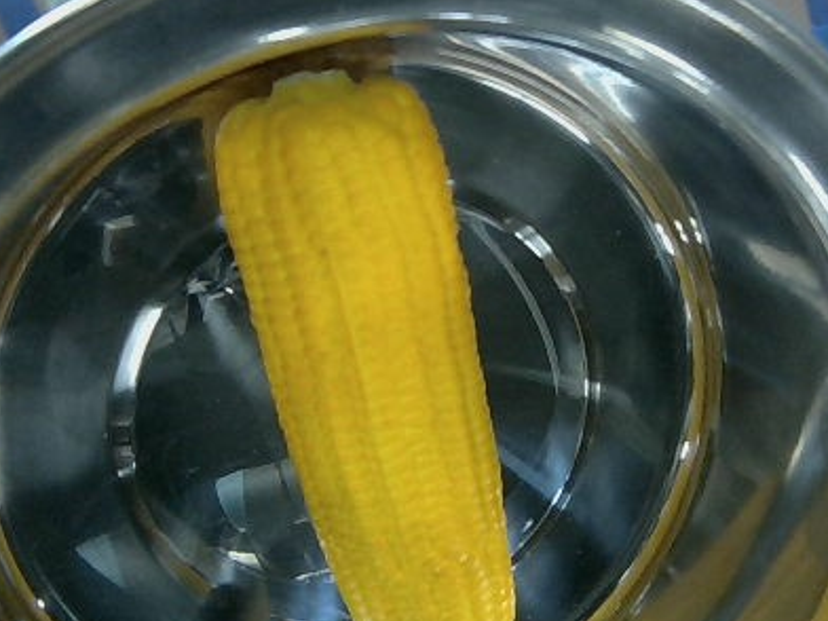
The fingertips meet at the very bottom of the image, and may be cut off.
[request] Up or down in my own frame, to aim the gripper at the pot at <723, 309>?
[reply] up
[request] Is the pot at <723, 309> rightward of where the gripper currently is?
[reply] yes
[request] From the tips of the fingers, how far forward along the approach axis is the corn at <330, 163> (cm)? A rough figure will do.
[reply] 5 cm
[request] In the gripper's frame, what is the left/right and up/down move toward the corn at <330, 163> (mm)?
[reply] left: 43 mm, up: 71 mm
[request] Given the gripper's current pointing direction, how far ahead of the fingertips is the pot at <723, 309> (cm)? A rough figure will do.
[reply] 11 cm
